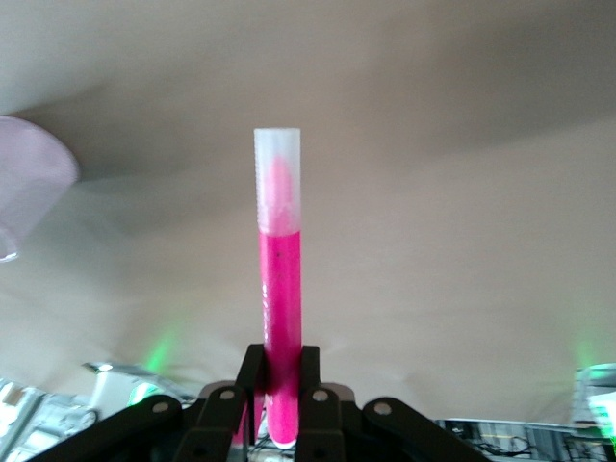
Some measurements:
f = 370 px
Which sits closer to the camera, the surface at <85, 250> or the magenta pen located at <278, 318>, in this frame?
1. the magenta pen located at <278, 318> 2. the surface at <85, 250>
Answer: 1
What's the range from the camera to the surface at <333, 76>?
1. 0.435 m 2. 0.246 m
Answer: 2
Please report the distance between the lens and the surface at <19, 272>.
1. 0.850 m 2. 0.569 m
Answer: 2
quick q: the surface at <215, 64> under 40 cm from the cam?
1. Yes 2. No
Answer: 1
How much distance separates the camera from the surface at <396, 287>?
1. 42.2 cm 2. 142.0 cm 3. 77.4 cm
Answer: 1
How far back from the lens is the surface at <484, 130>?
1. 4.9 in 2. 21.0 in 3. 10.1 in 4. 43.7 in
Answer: 3
